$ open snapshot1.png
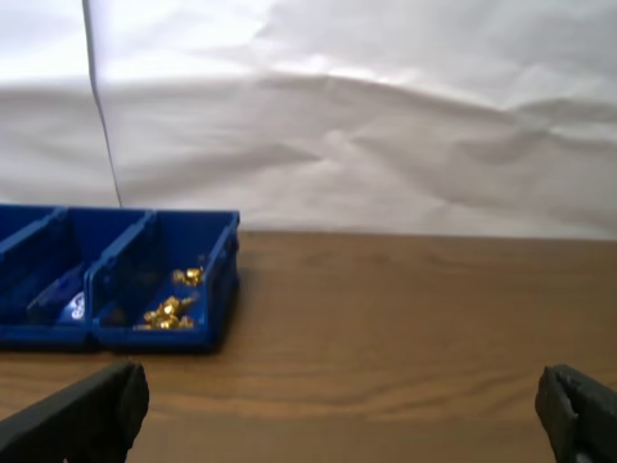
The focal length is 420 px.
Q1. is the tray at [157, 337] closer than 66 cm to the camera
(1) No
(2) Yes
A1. 2

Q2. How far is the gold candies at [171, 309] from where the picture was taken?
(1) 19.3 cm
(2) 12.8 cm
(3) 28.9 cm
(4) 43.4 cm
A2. 4

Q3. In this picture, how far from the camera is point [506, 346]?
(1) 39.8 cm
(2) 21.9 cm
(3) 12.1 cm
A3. 1

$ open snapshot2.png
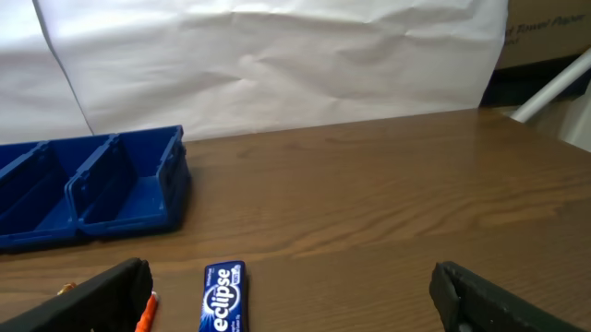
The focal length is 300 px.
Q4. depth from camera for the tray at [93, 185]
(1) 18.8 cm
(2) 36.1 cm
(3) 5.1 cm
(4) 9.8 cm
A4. 2

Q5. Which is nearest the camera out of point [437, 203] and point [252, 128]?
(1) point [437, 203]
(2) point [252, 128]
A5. 1

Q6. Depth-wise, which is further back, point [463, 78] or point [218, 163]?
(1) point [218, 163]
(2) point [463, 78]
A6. 2

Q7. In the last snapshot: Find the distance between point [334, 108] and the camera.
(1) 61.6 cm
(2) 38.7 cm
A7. 1

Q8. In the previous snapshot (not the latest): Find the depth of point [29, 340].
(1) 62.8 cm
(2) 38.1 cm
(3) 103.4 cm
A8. 2

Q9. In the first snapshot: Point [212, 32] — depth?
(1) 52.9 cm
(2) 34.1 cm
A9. 1

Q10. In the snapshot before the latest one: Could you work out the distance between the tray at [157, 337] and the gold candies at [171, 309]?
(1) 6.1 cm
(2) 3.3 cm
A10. 1

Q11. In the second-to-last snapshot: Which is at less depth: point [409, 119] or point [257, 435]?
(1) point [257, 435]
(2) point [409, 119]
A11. 1

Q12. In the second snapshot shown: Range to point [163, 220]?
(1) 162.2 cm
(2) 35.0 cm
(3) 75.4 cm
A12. 2

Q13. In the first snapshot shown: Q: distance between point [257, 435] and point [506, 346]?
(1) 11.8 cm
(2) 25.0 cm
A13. 2

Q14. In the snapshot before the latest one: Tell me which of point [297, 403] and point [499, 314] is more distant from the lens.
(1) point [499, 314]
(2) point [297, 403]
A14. 1

